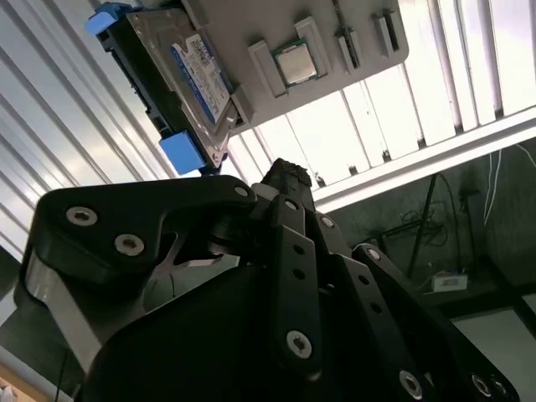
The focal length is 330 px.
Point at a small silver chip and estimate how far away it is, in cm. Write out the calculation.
Pixel: (295, 60)
Edge pixels: (289, 47), (303, 80)
Apparent span = √((303 − 289)² + (80 − 47)²) = 36 px
Real span ≈ 3.3 cm
Distance from the camera = focal length × real span / apparent span = 330 × 3.3 / 36 = 30.2 cm
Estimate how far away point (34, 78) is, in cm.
35.0
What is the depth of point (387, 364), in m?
0.067
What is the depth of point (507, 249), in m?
1.485
